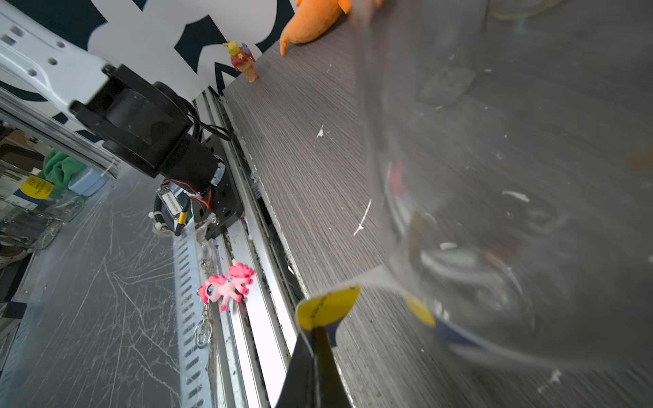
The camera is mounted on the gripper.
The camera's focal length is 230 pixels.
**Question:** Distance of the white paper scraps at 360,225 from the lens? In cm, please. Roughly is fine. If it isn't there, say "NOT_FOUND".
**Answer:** 21 cm or so.

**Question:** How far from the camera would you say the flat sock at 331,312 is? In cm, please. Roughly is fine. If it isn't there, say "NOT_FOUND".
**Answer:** NOT_FOUND

